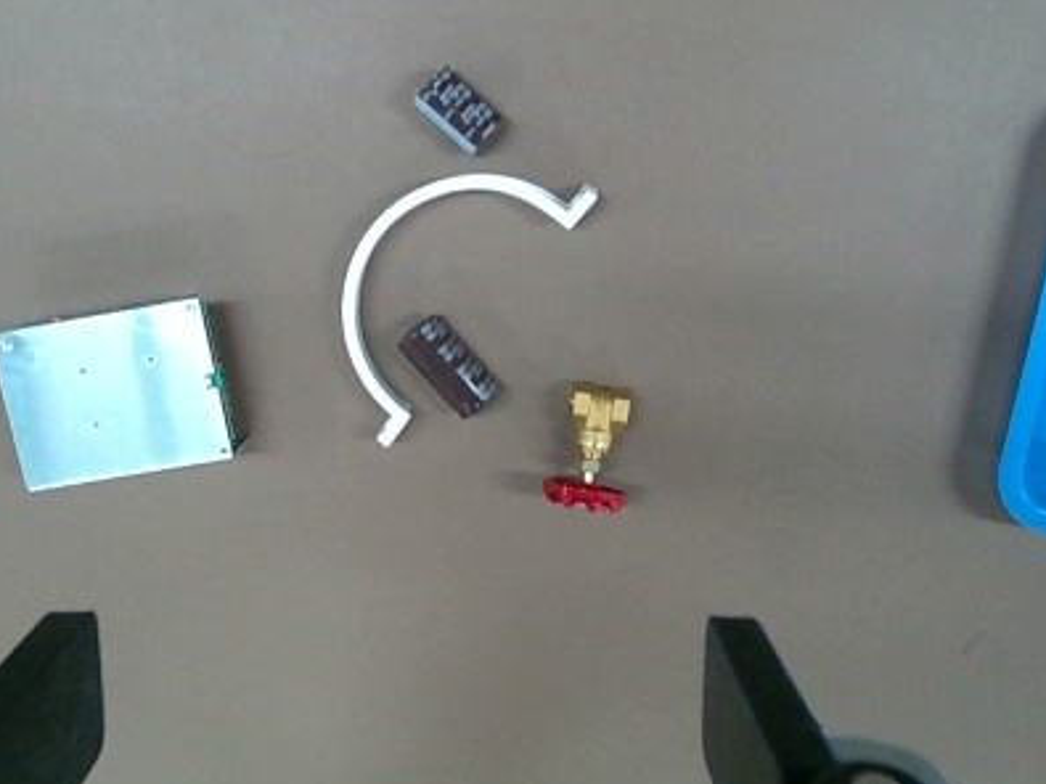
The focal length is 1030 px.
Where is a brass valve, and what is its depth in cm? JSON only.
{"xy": [597, 406], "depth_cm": 61.9}
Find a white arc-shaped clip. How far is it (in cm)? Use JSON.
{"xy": [568, 213], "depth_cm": 60.2}
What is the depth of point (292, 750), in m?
0.681
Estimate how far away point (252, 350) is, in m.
0.643
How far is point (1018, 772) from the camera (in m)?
0.673
